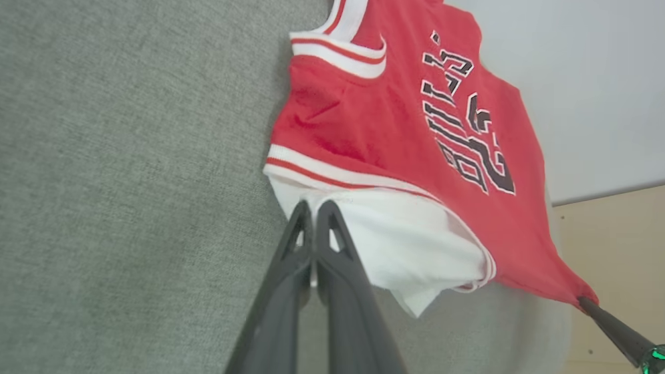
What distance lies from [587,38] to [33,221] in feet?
3.017

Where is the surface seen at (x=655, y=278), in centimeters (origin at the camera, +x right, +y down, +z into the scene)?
(101.3, 28.7, 101.3)

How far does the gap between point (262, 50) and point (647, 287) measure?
140.7 centimetres

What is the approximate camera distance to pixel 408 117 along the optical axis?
246 mm

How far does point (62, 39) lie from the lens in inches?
4.46

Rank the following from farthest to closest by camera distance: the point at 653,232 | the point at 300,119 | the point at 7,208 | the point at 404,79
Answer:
the point at 653,232
the point at 404,79
the point at 300,119
the point at 7,208

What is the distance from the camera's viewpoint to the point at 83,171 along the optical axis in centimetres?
11.2

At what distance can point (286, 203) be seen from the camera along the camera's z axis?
6.54 inches

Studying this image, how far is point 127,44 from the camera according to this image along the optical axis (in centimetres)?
12.9

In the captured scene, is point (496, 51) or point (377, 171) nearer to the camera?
point (377, 171)

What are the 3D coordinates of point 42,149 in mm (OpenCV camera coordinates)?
(-102, -13, 104)

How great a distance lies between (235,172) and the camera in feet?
0.506

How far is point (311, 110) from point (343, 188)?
4.9 centimetres

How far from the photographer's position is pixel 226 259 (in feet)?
0.473

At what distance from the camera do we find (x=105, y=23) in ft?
0.409

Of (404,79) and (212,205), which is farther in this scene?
(404,79)

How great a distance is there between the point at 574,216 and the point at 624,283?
282mm

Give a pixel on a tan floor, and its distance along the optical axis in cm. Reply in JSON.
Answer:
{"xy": [651, 247], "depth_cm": 105.1}
